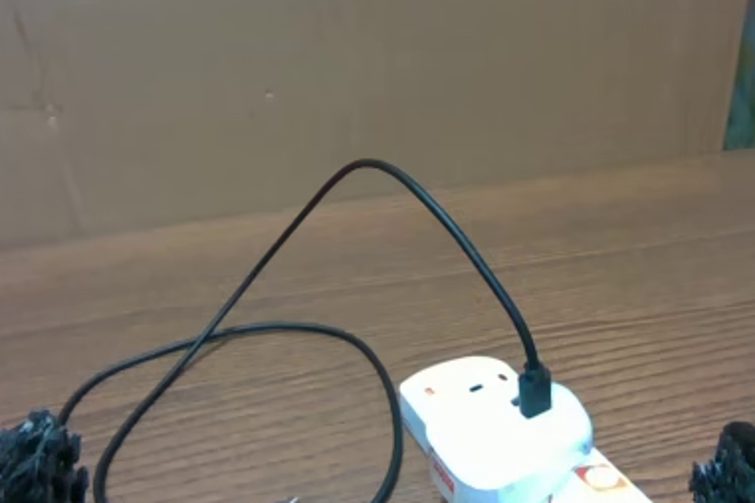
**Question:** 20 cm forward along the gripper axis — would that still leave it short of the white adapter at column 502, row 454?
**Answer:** nope

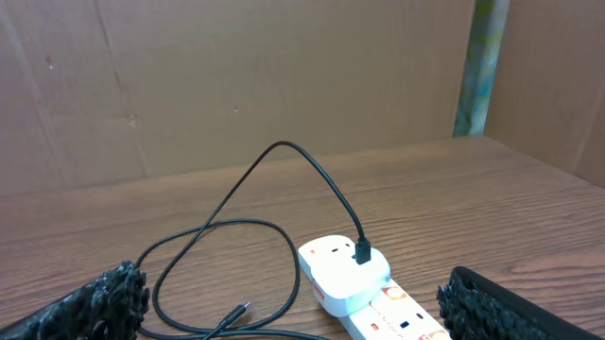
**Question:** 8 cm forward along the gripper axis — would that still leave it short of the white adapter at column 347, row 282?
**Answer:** yep

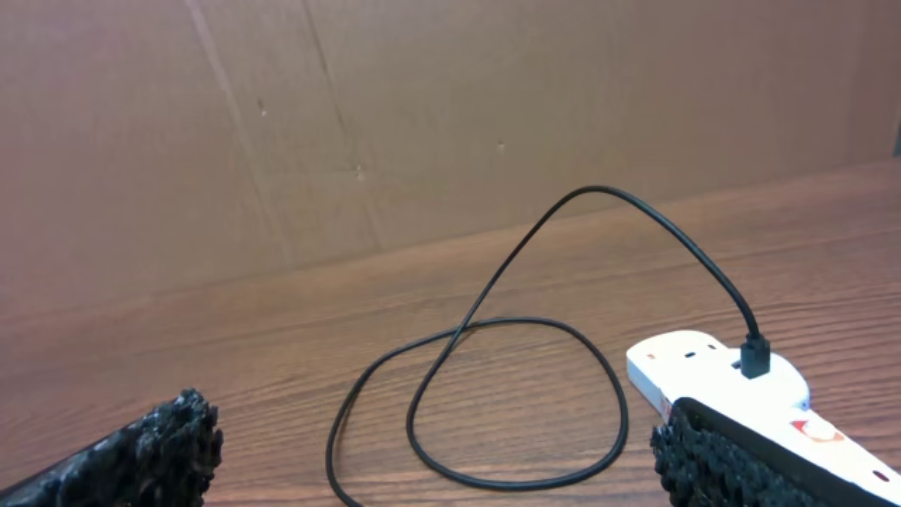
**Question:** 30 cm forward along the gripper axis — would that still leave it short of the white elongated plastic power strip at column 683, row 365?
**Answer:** nope

